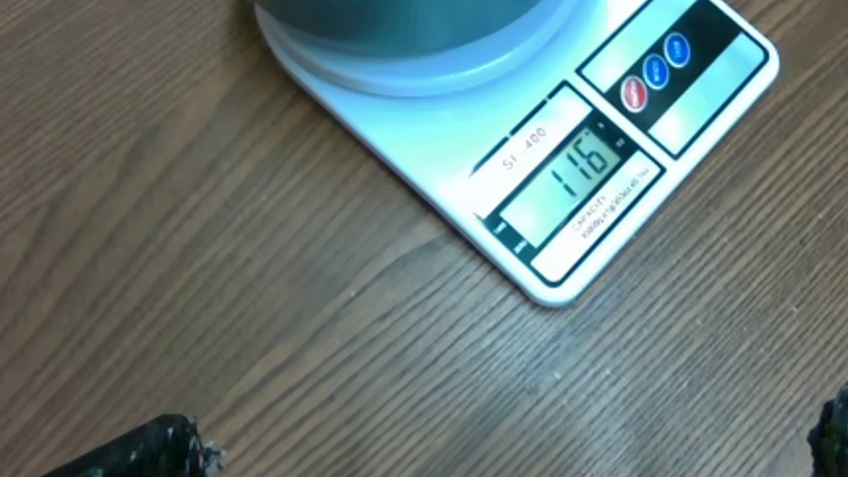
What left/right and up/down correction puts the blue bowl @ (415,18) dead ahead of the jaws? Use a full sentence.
The planar move that aligns the end effector with the blue bowl is 3.1 centimeters to the left and 4.3 centimeters up.

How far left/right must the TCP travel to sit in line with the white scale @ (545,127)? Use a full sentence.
Measured sideways from the fingers, the position of the white scale is 1.2 centimeters to the right.

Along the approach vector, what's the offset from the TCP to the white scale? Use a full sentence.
Counting only the direction the gripper points, the white scale is ahead of the jaw tips by 17.8 centimeters.

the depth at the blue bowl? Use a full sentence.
Along the camera's viewing axis, the blue bowl is 19.9 centimeters out.

